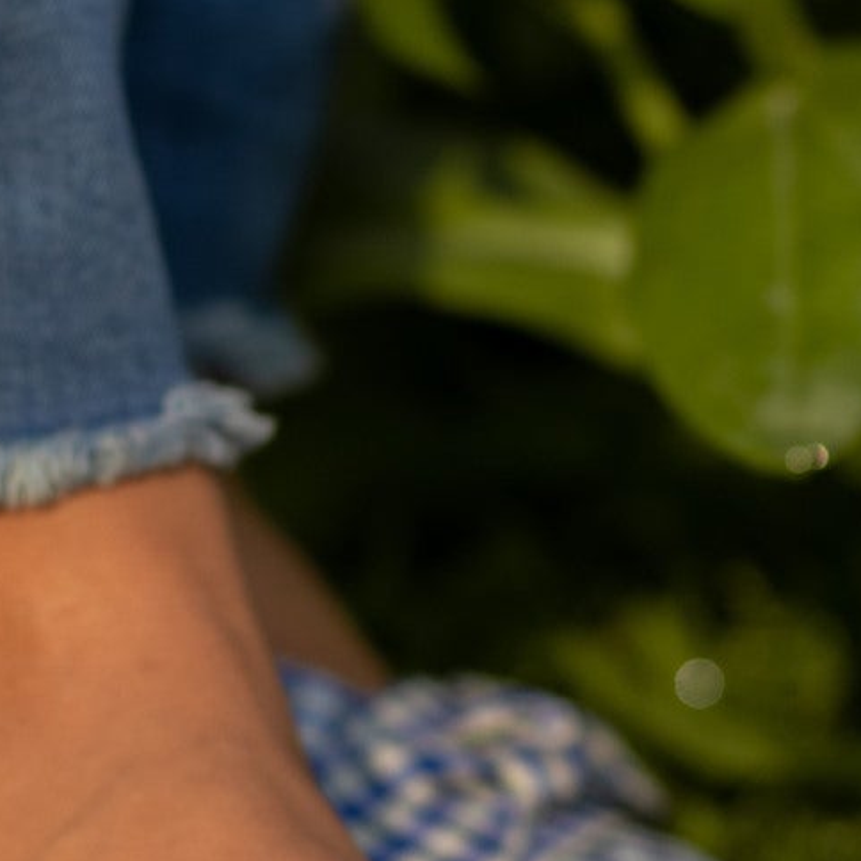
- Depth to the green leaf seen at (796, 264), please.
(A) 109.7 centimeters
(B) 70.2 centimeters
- B
